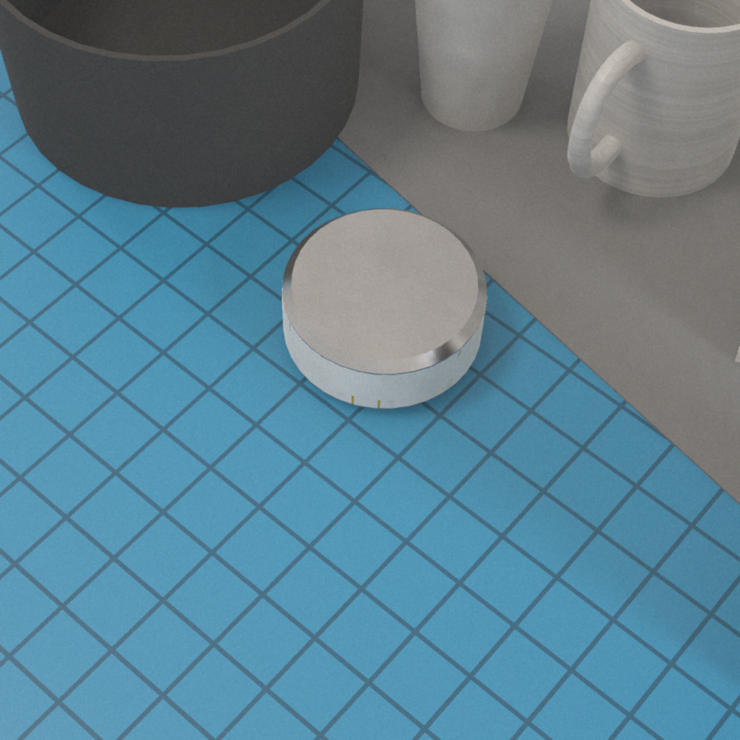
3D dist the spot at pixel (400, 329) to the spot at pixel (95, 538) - 146 mm
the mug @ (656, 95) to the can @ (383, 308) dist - 150 mm
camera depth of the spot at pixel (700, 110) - 639 mm
